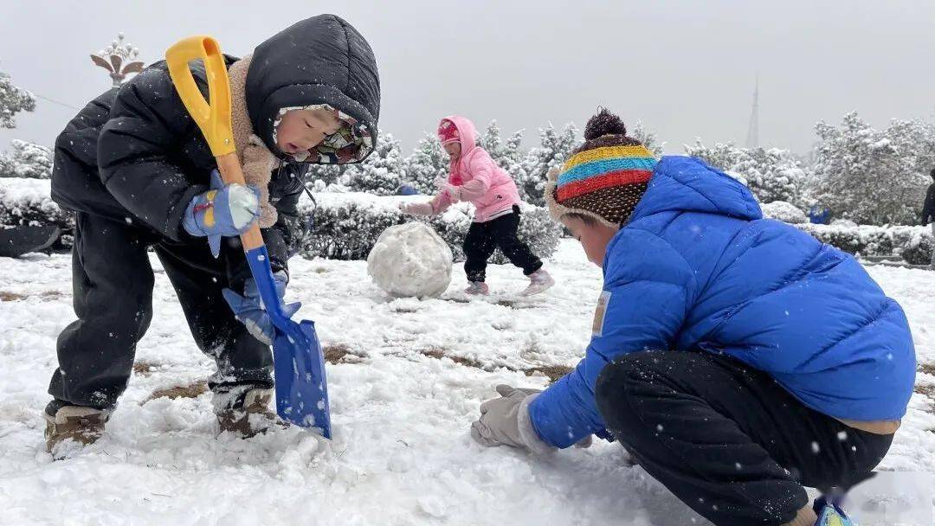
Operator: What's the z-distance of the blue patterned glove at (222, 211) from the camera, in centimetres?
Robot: Roughly 127.5 cm
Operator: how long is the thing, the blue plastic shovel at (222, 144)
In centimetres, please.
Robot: Roughly 78.9 cm
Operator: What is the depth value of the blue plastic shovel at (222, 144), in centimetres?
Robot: Roughly 131.8 cm
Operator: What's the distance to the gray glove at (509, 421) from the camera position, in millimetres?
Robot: Roughly 1364 mm
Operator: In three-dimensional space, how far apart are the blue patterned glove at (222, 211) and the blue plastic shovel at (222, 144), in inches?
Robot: Roughly 5.0 in
